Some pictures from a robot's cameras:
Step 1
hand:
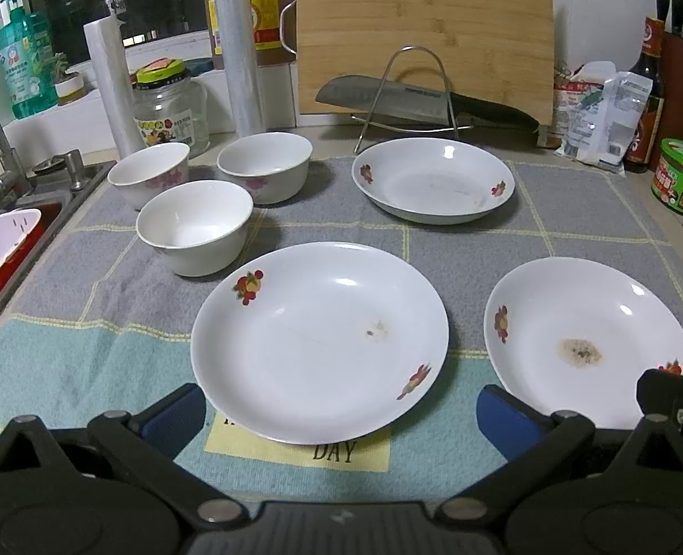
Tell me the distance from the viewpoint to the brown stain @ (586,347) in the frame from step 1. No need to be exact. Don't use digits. twenty-eight centimetres
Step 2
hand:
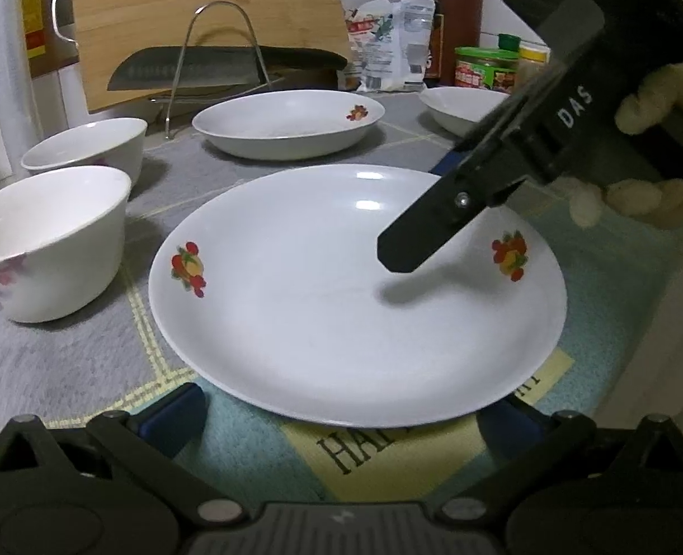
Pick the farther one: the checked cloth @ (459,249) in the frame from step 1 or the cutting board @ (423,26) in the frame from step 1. the cutting board
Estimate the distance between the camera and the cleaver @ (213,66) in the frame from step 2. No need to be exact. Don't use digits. forty-one centimetres
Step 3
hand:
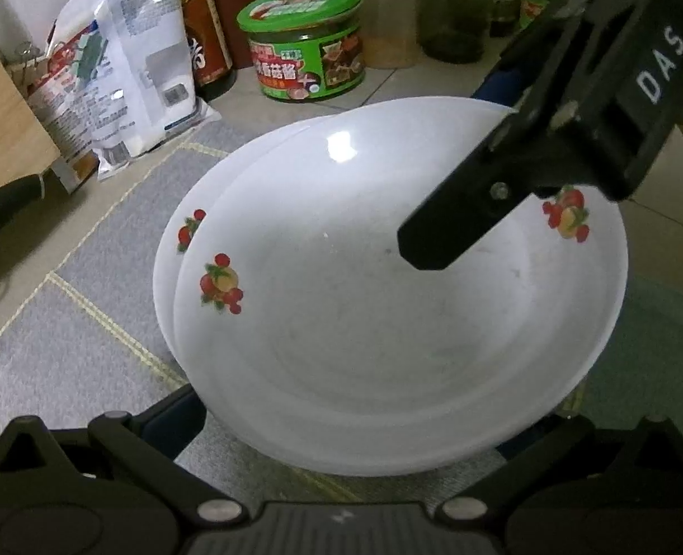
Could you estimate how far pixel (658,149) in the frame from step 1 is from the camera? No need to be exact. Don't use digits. forty-eight centimetres
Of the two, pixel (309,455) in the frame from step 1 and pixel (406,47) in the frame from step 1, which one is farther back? pixel (406,47) in the frame from step 1
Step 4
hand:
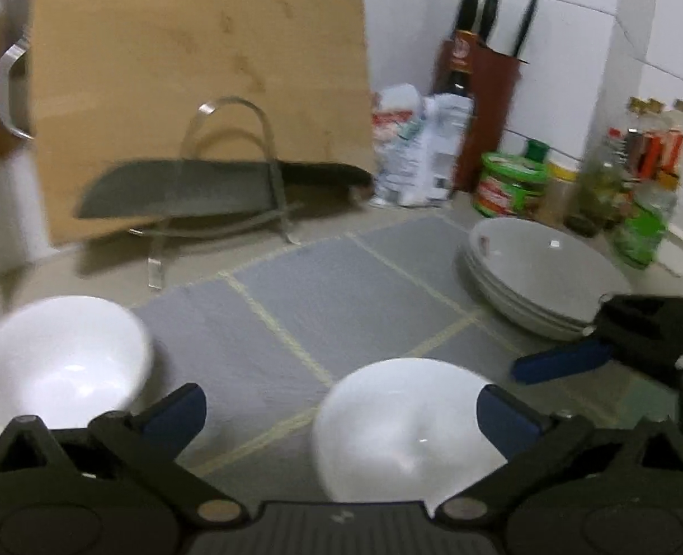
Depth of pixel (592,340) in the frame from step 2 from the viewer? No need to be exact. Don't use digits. seventeen centimetres
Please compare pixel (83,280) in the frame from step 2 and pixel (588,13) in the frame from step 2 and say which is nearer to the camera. pixel (588,13) in the frame from step 2
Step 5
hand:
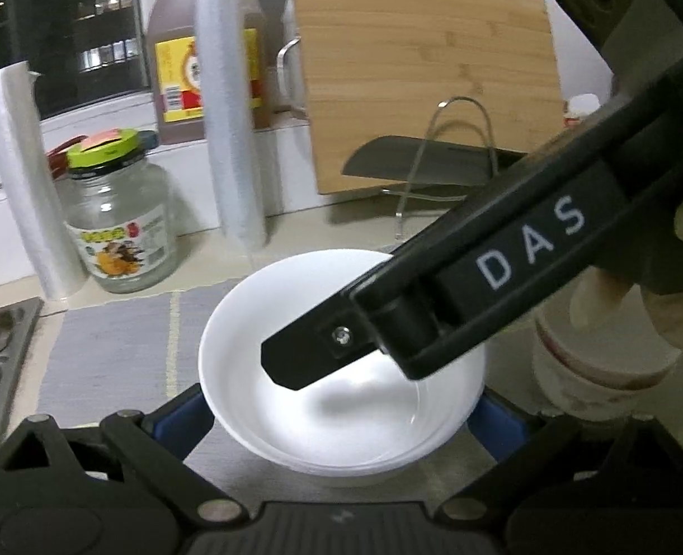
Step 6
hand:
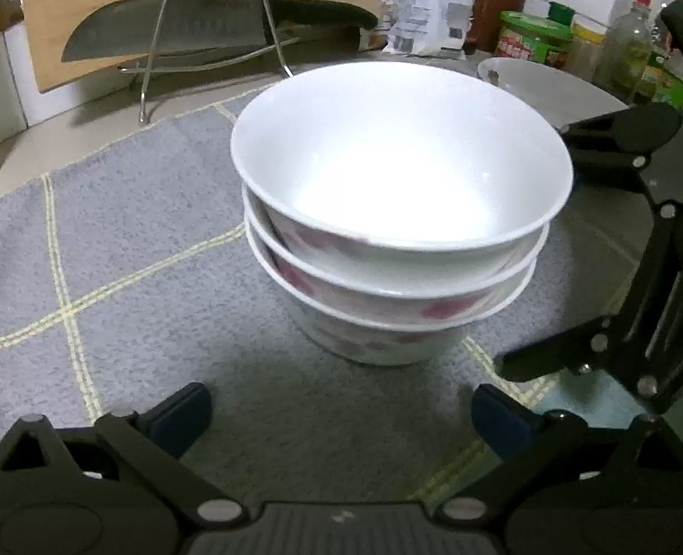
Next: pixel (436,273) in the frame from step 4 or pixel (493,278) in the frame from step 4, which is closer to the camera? pixel (493,278) in the frame from step 4
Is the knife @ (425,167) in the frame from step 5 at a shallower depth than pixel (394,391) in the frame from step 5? no
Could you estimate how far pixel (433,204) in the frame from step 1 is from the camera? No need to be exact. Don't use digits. forty-three centimetres
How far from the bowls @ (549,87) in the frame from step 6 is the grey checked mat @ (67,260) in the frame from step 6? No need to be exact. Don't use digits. forty-three centimetres
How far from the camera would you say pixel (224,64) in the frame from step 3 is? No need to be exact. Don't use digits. thirty-three centimetres
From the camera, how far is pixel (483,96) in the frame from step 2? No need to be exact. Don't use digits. forty-seven centimetres
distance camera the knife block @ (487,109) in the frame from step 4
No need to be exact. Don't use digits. fifty-five centimetres
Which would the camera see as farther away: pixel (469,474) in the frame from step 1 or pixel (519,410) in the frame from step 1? pixel (469,474) in the frame from step 1
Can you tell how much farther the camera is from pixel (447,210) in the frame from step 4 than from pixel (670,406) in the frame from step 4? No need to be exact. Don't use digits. twenty-seven centimetres
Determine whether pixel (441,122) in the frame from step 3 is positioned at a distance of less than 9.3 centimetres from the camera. no
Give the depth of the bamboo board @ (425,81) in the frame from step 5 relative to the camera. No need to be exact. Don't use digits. forty-one centimetres
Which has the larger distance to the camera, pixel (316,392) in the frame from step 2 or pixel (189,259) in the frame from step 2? pixel (189,259) in the frame from step 2
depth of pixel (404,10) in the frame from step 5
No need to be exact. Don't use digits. thirty-nine centimetres
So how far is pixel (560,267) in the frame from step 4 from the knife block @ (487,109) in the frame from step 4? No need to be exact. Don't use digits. twenty-seven centimetres
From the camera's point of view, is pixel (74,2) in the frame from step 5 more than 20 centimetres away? yes
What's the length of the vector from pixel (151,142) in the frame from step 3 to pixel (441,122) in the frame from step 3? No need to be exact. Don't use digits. twenty-three centimetres
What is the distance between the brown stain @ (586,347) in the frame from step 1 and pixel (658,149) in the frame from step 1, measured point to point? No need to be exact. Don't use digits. forty-three centimetres
